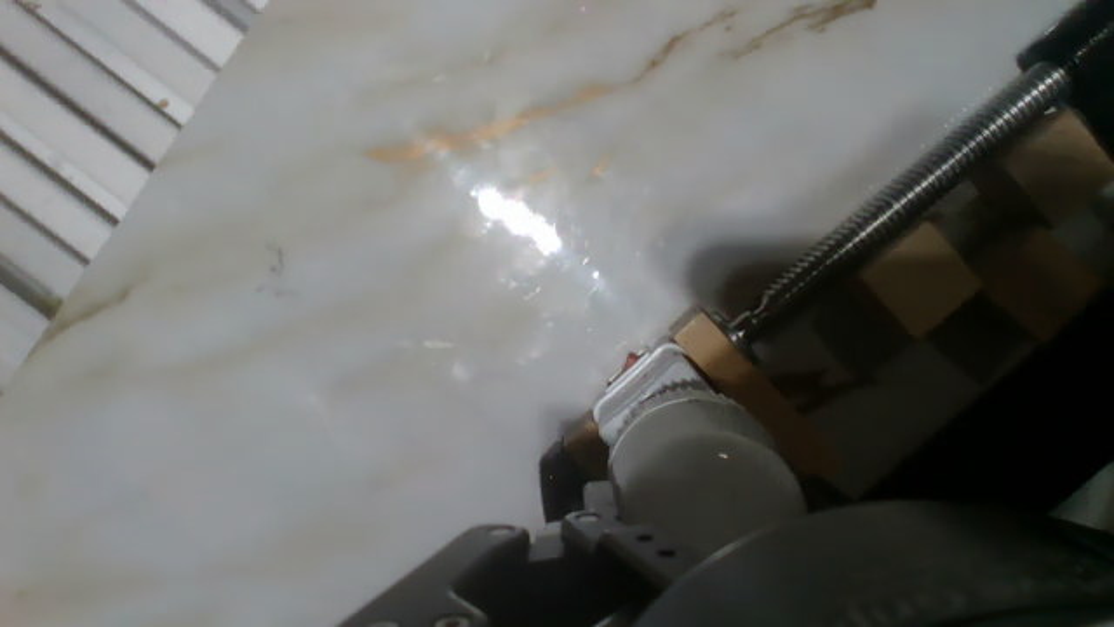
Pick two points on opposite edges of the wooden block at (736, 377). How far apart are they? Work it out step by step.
Actual size ≈ 7.5 cm
Edge pixels: (685, 324), (829, 475)
Apparent size = √((829 − 685)² + (475 − 324)²) = 209 px
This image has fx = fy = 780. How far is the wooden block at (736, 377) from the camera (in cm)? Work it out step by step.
Depth = focal length × actual size / apparent size = 780 × 7.5 / 209 = 28.0 cm
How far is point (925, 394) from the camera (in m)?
0.30
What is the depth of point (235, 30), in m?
0.30
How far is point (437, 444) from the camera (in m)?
0.31
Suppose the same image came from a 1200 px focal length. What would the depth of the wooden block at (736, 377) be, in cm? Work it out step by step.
Depth = focal length × actual size / apparent size = 1200 × 7.5 / 209 = 43.1 cm
